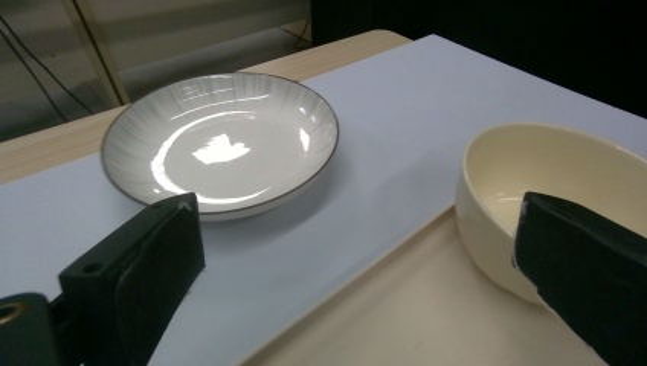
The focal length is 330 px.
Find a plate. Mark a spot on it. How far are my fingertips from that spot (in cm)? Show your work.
Where the fingertips would meet: at (351, 205), depth ≈ 11.4 cm
Plate: at (222, 144), depth ≈ 28.8 cm
Ahead = object depth − fingertip depth = 28.8 − 11.4 = 17.4 cm
Right of the fingertips ≈ -9.8 cm
Down from the fingertips ≈ -4.2 cm
Distance = √(ahead² + right² + down²) = √(17.4² + (-9.8)² + (-4.2)²) = 20.4 cm
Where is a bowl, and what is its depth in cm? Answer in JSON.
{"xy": [550, 176], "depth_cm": 23.0}
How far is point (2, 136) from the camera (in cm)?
131.8
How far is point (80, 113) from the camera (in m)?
1.251
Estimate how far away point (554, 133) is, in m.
0.219
